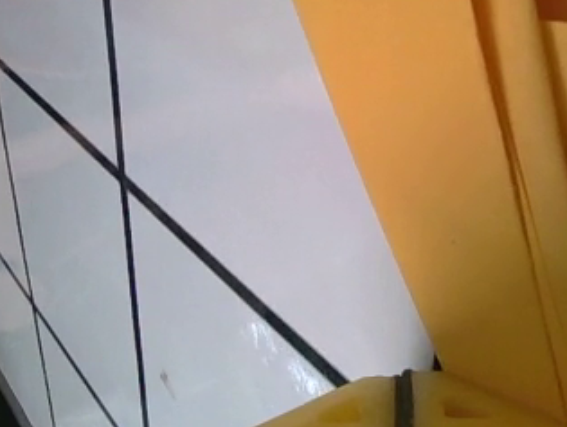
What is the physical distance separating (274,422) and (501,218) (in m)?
0.033

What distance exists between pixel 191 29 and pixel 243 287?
47mm

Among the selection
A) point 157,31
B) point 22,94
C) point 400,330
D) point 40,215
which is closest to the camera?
point 400,330

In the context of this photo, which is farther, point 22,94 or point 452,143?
point 22,94

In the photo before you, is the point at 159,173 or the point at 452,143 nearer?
the point at 452,143

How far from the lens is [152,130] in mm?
149

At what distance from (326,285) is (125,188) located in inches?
3.00

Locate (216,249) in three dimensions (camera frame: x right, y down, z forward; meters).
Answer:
(-0.012, 0.007, 0.140)

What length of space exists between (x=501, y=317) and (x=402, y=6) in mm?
37

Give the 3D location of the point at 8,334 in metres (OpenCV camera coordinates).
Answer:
(-0.127, 0.055, 0.360)

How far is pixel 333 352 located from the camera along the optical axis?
0.376 feet

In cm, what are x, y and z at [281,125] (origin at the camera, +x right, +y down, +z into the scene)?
(0.0, -1.3, 10.8)

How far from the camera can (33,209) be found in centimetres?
25.0

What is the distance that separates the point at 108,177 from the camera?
0.586 feet

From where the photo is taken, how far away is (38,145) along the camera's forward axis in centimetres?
22.1

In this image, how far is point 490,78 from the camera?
7.1 cm

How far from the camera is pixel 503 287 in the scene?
3.10 inches

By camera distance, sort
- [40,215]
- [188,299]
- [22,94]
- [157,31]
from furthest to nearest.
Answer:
1. [40,215]
2. [22,94]
3. [188,299]
4. [157,31]

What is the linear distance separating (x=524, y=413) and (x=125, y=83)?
0.356 ft

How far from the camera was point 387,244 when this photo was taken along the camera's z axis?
9.5cm

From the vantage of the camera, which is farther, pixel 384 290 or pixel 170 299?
pixel 170 299

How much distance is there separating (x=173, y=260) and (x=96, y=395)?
111 millimetres

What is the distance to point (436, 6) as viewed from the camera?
7.4 cm
